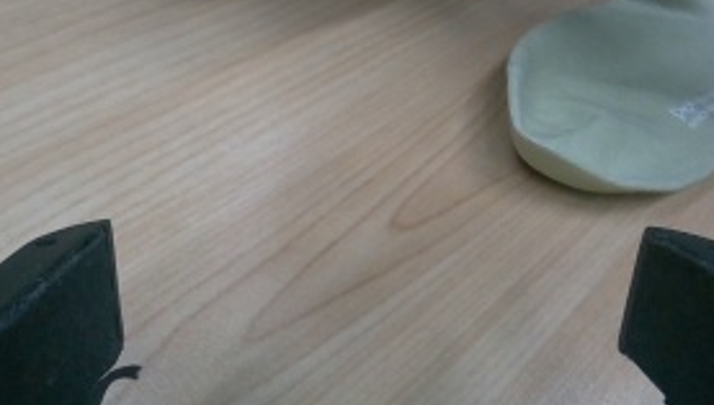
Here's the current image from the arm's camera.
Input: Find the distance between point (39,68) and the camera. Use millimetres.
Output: 170
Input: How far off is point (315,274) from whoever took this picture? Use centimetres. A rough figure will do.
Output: 14
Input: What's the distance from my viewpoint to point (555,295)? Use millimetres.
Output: 146
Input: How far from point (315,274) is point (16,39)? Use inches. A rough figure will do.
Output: 5
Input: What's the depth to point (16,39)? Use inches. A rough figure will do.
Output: 7
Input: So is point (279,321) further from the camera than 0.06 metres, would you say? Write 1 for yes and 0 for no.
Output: 1
